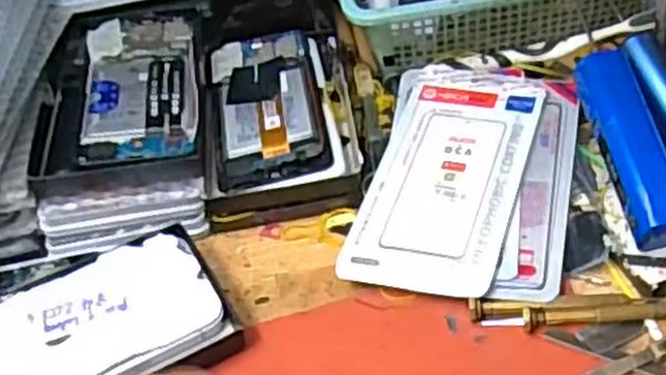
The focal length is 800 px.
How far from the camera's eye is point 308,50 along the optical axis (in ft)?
2.00

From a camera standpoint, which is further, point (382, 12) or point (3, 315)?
point (382, 12)

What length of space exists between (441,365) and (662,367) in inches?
4.70

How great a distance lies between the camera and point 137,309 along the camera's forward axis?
472mm

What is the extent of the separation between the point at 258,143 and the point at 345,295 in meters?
0.12

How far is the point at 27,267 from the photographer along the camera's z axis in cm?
52.8

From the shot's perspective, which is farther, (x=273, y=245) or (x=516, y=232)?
(x=273, y=245)

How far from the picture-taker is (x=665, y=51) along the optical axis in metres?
0.51

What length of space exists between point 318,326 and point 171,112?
0.604ft

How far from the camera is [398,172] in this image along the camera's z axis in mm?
518

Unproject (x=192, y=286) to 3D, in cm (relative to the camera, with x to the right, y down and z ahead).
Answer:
(-7.7, 5.7, 47.9)

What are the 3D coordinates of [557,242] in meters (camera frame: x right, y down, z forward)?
(0.132, 0.033, 0.461)

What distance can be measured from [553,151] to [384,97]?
0.14 meters

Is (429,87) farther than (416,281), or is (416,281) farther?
(429,87)

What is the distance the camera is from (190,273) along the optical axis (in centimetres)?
48.4

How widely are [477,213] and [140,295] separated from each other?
19.7 centimetres

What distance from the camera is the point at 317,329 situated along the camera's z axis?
18.25 inches

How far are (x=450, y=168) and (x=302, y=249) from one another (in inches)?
4.18

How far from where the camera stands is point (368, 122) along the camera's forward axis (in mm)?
568

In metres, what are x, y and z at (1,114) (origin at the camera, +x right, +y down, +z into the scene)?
(-0.187, -0.042, 0.512)

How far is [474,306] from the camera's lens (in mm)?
442
